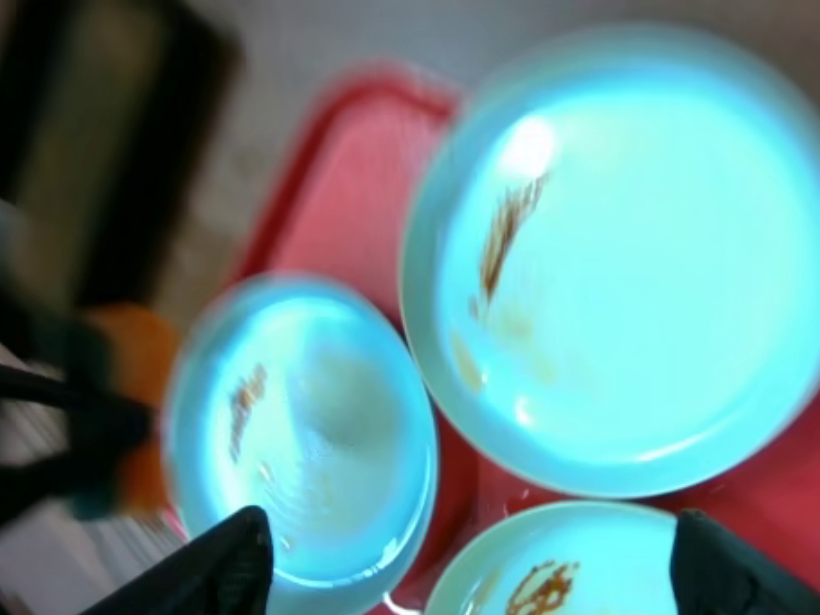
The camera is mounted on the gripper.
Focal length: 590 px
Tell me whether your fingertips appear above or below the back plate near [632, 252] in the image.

below

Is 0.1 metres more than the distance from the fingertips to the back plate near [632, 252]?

no

